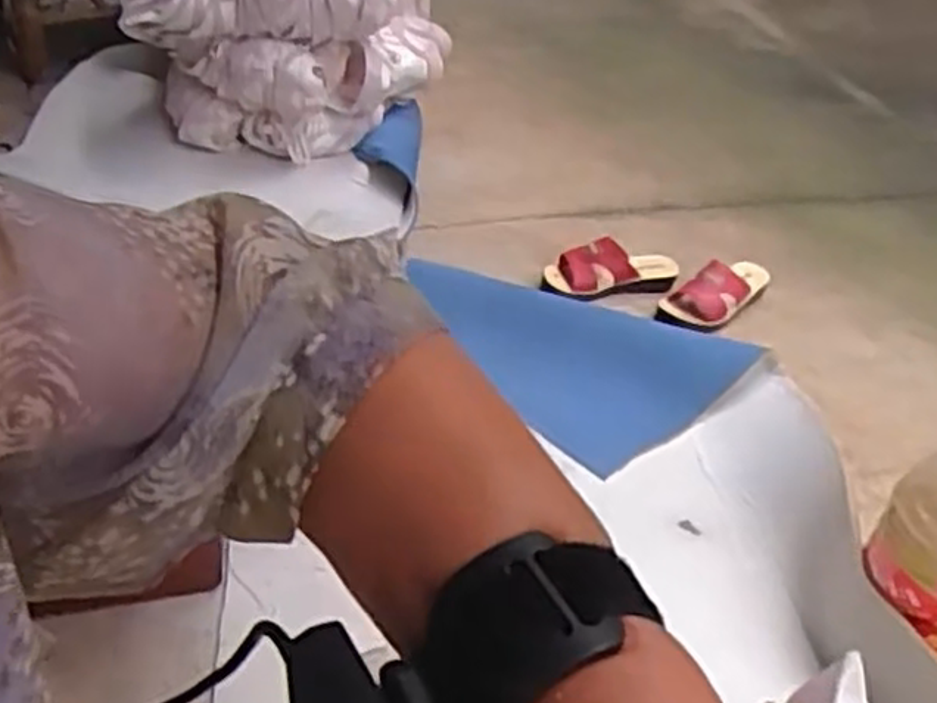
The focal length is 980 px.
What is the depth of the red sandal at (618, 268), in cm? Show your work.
Edges: (540, 281), (679, 267)
Real size ~ 22.4 cm
Apparent size = sqrt((679 - 540)**2 + (281 - 267)**2) = 140 px
Depth = focal length * real size / apparent size = 980 * 22.4 / 140 = 156.8 cm
